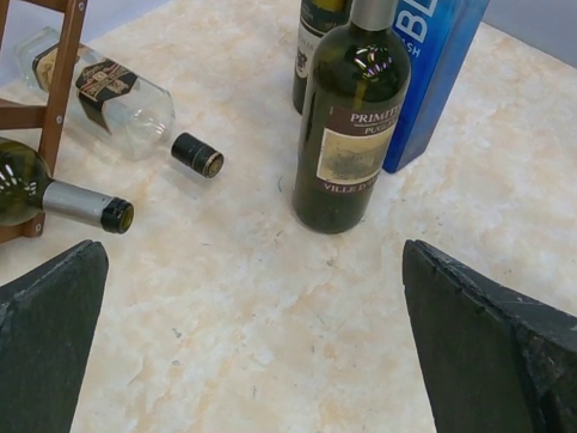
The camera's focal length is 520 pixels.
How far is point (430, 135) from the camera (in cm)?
54.6
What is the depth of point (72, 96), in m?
0.556
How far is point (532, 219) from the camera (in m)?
0.520
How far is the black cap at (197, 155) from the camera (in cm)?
53.0
